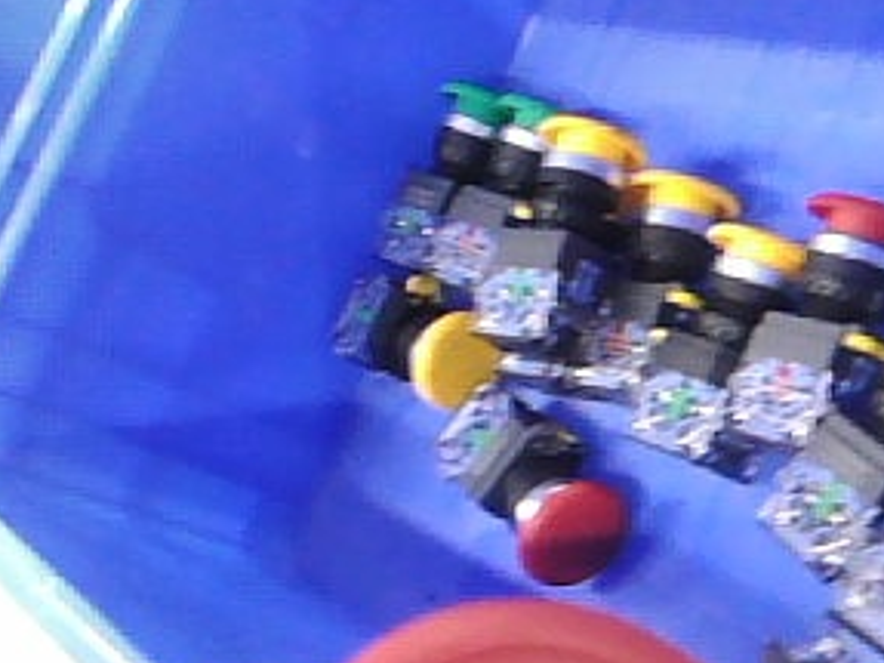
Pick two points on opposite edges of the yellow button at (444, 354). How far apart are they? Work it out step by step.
Real size ≈ 2.9 cm
Edge pixels: (423, 330), (476, 390)
Size in the image = √((476 − 423)² + (390 − 330)²) = 80 px
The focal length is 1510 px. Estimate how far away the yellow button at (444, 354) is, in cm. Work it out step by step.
Distance = focal length × real size / size in the image = 1510 × 2.9 / 80 = 54.7 cm
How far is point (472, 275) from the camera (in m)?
0.559
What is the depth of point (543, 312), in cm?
48.3
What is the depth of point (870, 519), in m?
0.401
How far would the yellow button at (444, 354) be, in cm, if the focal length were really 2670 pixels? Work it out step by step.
Distance = focal length × real size / size in the image = 2670 × 2.9 / 80 = 96.8 cm
